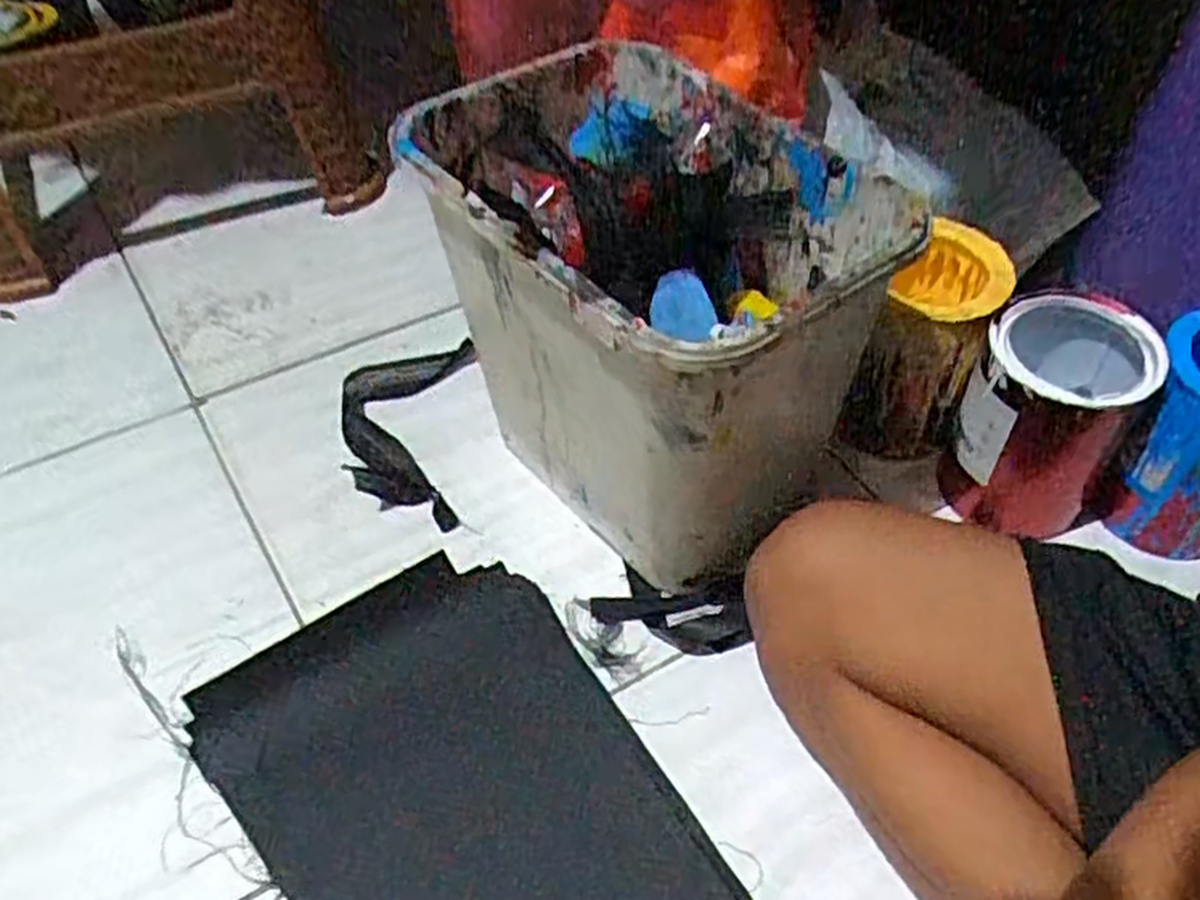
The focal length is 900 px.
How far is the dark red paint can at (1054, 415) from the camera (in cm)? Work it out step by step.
Endpoints: (1100, 297), (1005, 535)
True span ≈ 18.0 cm
Span in pixels = √((1100 - 1005)² + (535 - 297)²) = 256 px
Depth = focal length × true span / span in pixels = 900 × 18.0 / 256 = 63.3 cm
